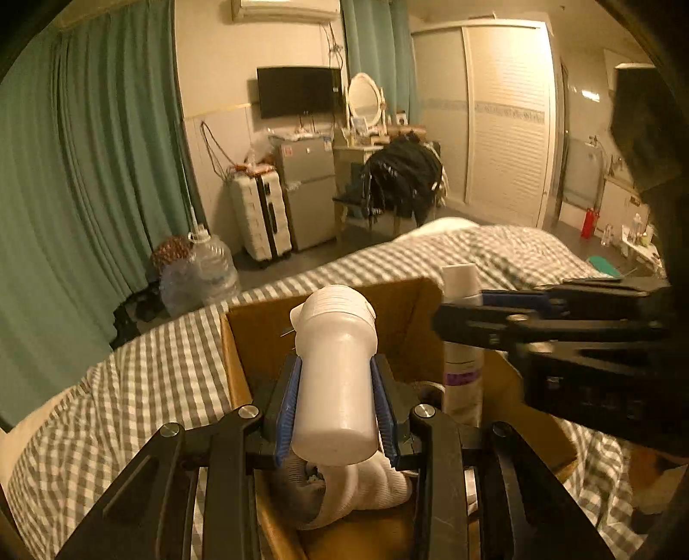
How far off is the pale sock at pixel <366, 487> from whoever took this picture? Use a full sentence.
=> In camera coordinates, the pale sock at pixel <366, 487> has a depth of 0.5 feet.
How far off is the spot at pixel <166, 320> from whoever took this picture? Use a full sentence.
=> In camera coordinates, the spot at pixel <166, 320> has a depth of 4.5 feet.
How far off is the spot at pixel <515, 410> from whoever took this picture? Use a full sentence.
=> In camera coordinates, the spot at pixel <515, 410> has a depth of 0.5 feet.
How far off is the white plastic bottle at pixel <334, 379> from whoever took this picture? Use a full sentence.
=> In camera coordinates, the white plastic bottle at pixel <334, 379> has a depth of 0.3 feet.
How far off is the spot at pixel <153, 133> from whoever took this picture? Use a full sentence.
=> In camera coordinates, the spot at pixel <153, 133> has a depth of 4.2 feet.
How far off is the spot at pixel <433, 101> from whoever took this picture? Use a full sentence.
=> In camera coordinates, the spot at pixel <433, 101> has a depth of 6.7 feet.
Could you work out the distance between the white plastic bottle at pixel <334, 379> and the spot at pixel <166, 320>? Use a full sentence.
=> The estimated distance from the spot at pixel <166, 320> to the white plastic bottle at pixel <334, 379> is 5.4 feet.
